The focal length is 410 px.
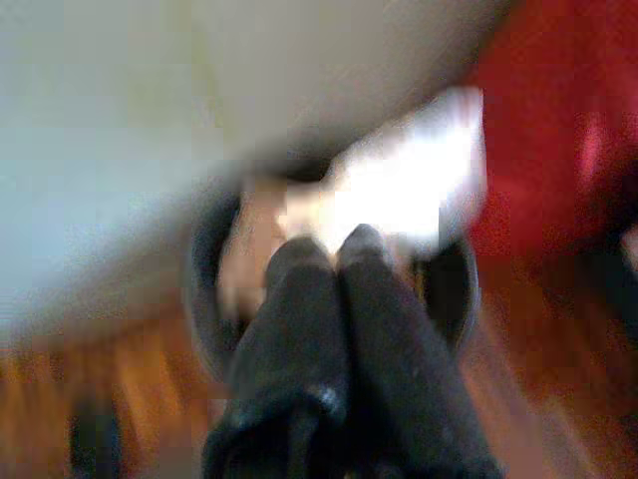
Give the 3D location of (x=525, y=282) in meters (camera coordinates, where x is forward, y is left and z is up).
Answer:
(0.824, -0.430, -0.096)

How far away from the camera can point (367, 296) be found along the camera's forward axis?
0.066 metres

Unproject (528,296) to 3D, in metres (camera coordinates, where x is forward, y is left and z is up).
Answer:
(0.820, -0.435, -0.125)

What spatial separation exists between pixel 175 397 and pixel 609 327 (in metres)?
0.852

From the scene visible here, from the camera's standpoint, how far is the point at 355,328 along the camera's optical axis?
0.062 meters

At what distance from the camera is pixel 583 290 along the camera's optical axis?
828 mm

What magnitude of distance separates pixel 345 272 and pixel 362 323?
15 millimetres

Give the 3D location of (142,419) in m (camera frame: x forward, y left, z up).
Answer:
(0.659, 0.289, -0.302)

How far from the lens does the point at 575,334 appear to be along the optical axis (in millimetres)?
812

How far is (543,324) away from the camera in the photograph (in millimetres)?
812

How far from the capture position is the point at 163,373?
0.677 m

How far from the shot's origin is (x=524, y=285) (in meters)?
0.823

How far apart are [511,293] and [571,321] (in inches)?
5.31

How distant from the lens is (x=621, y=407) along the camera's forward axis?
789 mm

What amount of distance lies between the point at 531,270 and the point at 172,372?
2.372 ft

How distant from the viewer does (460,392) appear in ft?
0.204
